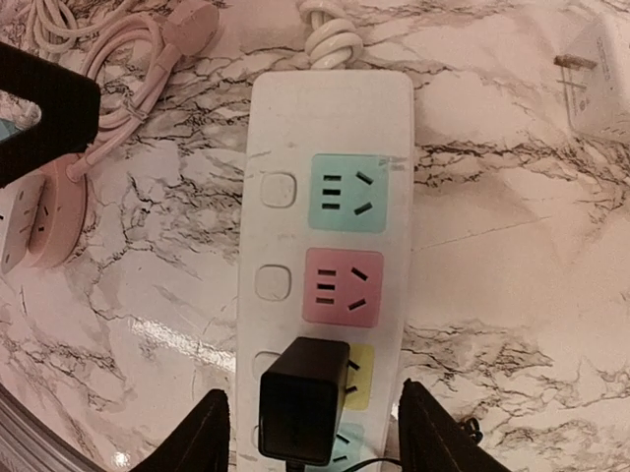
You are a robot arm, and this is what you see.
The direct distance between the plug at (303, 398) and the pink socket at (342, 287) works out to 2.3 in.
In reality, the pink socket is 1.3 in wide.
Seen from the camera, the white strip lies at a depth of 5.8 in.
